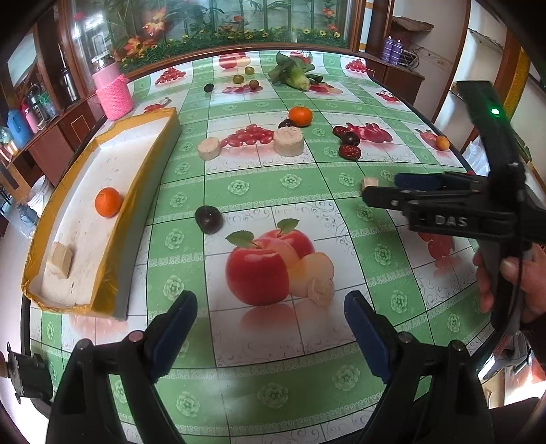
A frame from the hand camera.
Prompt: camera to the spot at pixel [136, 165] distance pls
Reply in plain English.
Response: The image puts the spot at pixel [136, 165] at a depth of 24.4 cm.

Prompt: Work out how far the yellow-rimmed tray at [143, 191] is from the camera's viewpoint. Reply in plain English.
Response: Along the camera's viewing axis, the yellow-rimmed tray at [143, 191] is 18.0 cm out.

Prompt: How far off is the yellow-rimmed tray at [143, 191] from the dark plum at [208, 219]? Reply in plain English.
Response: The distance separating the dark plum at [208, 219] and the yellow-rimmed tray at [143, 191] is roughly 8.0 cm.

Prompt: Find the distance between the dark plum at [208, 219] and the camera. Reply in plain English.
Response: The dark plum at [208, 219] appears at a camera distance of 17.6 cm.

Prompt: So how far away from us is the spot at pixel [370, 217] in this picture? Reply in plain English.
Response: Relative to the camera, the spot at pixel [370, 217] sits at a depth of 20.1 cm.

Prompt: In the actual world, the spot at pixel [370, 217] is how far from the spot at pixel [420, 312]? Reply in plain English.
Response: The distance of the spot at pixel [370, 217] from the spot at pixel [420, 312] is about 11.0 cm.

